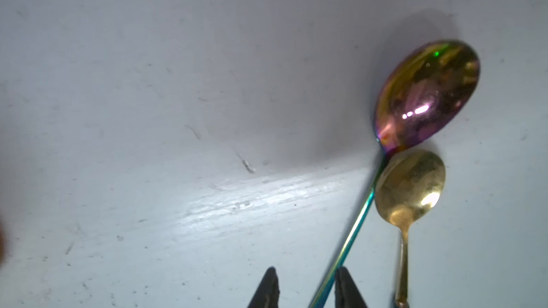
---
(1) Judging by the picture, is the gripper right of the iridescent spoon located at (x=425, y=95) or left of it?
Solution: Left.
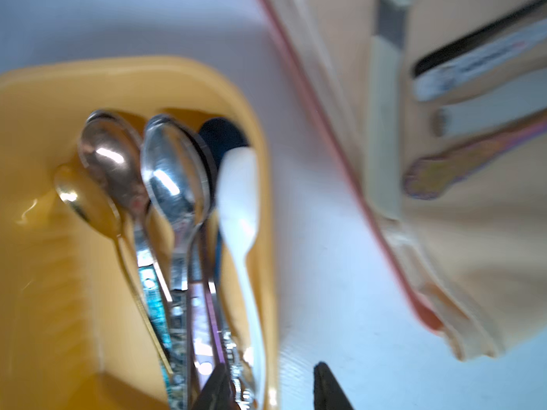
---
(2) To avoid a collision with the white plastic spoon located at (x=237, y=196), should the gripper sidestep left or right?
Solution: Right.
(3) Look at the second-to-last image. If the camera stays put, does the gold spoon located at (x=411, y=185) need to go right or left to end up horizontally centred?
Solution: Left.
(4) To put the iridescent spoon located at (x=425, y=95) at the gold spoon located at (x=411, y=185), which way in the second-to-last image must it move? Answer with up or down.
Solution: Down.
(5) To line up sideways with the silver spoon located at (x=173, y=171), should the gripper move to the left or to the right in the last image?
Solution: Left.
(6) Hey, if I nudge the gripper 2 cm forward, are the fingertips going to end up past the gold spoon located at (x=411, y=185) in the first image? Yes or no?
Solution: No.
